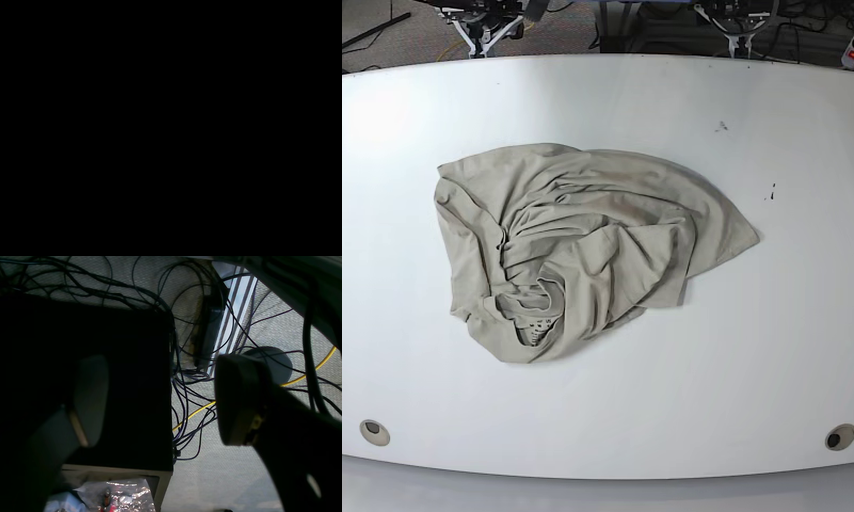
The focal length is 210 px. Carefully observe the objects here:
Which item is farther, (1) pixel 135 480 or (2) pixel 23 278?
(2) pixel 23 278

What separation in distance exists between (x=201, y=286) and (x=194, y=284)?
2.1cm

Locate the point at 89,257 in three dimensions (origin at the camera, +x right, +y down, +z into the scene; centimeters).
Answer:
(-22.0, -34.1, 56.0)

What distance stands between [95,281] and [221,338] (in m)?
0.407

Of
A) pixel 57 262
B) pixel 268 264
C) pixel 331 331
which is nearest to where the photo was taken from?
pixel 331 331

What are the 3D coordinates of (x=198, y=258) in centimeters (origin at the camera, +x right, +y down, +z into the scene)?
(7.1, -33.2, 55.6)

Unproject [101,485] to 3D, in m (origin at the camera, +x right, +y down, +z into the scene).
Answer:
(-0.093, 0.135, 0.283)

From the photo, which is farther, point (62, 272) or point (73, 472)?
point (62, 272)

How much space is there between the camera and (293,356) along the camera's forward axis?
0.733 metres

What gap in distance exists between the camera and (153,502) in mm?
313

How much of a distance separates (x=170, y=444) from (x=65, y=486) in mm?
157

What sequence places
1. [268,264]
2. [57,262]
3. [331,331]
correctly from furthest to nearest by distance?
[57,262], [268,264], [331,331]

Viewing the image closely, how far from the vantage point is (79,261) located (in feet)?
1.861

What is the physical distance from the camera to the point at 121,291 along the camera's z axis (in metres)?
0.605

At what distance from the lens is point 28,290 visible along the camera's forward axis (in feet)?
1.969

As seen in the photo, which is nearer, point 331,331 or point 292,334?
point 331,331

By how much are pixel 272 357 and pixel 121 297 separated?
51.8 centimetres

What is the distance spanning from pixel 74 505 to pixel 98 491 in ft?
0.202

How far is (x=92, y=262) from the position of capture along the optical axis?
56.7cm

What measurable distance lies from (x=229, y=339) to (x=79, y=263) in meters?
0.491

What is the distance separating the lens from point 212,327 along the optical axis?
24.96 inches

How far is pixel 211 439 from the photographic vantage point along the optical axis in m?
1.037

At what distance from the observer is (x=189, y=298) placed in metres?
0.618
